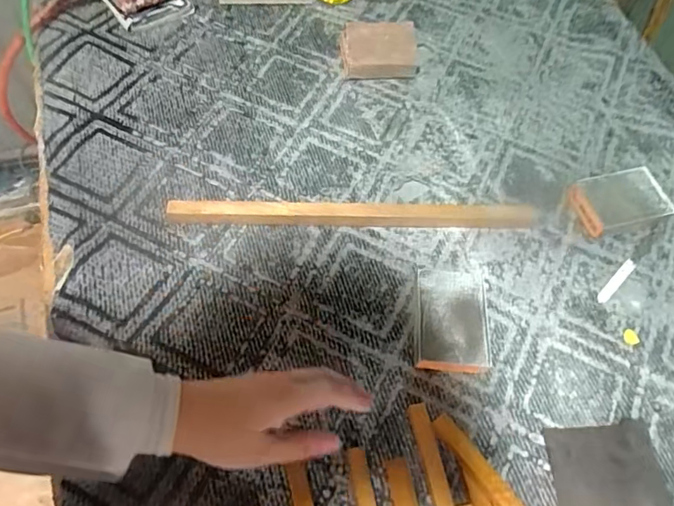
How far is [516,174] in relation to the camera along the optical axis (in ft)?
2.023

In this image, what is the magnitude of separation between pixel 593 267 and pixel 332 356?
31.4cm

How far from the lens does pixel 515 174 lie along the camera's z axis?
2.024 ft

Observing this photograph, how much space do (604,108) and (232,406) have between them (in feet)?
2.074

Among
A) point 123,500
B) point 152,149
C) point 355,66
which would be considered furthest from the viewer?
point 355,66

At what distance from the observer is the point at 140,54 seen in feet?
2.258

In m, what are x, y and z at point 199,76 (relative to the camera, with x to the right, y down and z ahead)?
(-0.187, -0.241, 0.672)

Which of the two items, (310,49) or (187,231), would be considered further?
(310,49)

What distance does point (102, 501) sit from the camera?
1.310ft

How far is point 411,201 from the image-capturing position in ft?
1.904

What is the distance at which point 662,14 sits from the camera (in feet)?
5.510

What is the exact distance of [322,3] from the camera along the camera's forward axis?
0.780 metres

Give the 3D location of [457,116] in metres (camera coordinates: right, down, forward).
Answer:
(0.161, -0.181, 0.654)

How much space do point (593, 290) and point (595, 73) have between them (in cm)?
35.7

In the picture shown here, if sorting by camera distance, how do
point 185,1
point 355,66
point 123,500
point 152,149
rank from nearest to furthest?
point 123,500, point 152,149, point 355,66, point 185,1

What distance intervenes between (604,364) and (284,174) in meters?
0.407

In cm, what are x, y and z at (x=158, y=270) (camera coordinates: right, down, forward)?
(-18.9, 1.8, 51.9)

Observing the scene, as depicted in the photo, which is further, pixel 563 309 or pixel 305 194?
pixel 305 194

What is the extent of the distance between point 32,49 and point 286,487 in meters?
0.669

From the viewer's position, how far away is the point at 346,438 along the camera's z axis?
45.0 cm

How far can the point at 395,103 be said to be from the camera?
0.665 m

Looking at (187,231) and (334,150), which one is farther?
(334,150)

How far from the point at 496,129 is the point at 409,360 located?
34.9 centimetres
